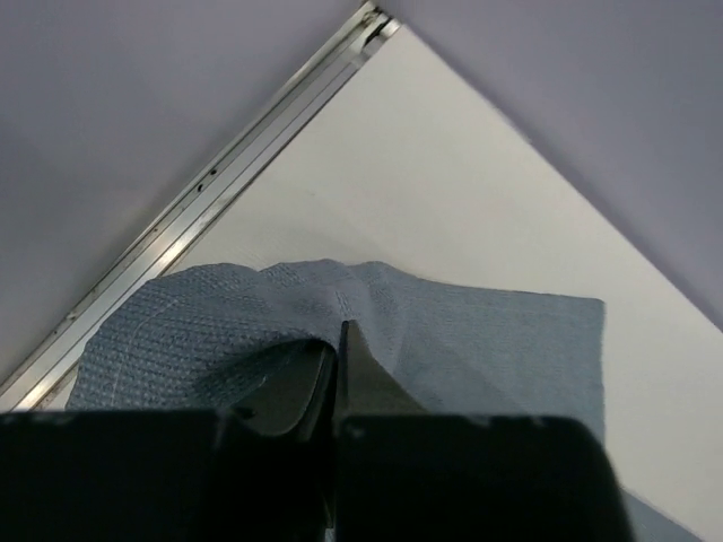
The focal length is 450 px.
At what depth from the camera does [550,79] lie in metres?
0.382

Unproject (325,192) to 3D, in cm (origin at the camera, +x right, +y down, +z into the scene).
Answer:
(-2.9, -7.4, 39.3)

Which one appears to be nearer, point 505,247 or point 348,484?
point 348,484

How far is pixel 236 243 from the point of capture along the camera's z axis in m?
0.370

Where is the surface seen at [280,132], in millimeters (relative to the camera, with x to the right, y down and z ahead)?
(-71, -131, 404)

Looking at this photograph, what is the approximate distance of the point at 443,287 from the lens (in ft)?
1.336

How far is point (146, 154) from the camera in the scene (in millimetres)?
289

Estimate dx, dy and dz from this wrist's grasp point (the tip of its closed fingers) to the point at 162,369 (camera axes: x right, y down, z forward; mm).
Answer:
(-51, 10, -23)

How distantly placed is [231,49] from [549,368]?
381 millimetres

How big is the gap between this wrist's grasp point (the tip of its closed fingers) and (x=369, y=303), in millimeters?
220

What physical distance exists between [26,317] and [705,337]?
0.638 meters

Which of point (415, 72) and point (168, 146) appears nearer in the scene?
point (168, 146)

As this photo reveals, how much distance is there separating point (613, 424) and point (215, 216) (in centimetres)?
43.0

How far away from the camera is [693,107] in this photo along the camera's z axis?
1.058 feet

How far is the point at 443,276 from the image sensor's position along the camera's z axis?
0.411 meters

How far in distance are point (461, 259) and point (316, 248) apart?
13.7 cm

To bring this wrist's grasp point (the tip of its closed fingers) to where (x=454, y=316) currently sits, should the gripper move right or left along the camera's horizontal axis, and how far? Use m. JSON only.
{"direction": "right", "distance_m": 0.092}

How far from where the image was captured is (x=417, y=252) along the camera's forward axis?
408 mm

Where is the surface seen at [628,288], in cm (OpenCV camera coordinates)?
(28.3, 1.3, 46.2)

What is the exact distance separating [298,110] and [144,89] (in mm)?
194

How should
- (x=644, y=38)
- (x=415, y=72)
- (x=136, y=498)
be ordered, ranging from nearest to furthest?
(x=136, y=498) < (x=644, y=38) < (x=415, y=72)

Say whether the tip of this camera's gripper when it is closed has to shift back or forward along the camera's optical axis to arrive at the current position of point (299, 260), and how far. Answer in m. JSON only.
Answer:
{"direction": "forward", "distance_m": 0.233}

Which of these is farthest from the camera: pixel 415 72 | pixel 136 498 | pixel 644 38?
pixel 415 72

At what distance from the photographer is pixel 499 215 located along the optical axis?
43.4cm

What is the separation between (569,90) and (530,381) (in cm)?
26.2

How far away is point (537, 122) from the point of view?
430 millimetres

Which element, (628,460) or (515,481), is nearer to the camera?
(515,481)
